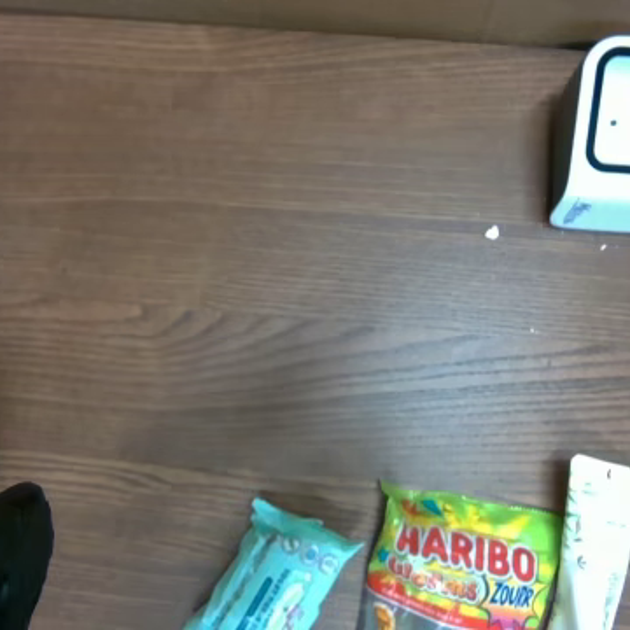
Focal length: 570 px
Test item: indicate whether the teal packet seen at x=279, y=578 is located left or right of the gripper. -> Left.
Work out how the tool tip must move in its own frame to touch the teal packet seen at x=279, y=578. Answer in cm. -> 4.3 cm to the left, 26.1 cm down and 20.0 cm forward.
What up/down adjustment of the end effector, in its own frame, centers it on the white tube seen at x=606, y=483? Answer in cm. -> 21.0 cm down.
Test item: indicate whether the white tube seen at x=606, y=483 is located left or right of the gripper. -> Right.
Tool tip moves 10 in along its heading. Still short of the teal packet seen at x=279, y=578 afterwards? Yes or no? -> No.
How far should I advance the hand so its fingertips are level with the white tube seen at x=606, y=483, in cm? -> About 23.8 cm.
